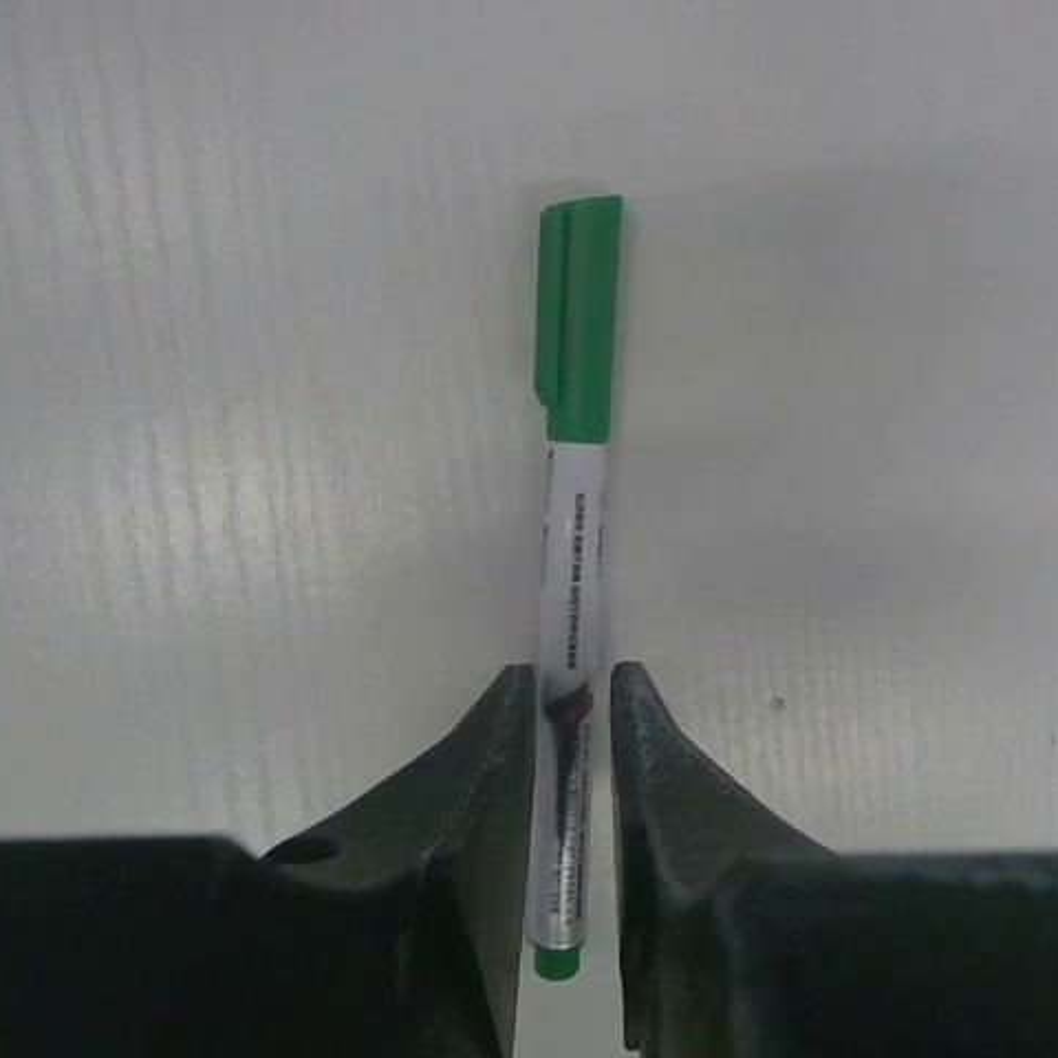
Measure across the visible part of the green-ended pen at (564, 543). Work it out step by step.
Real size ≈ 13.9 cm
Edge pixels: (542, 974), (582, 199)
Size in the image = √((582 - 542)² + (974 - 199)²) = 776 px
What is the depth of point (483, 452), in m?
0.15
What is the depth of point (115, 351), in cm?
14.1
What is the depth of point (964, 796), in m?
0.17
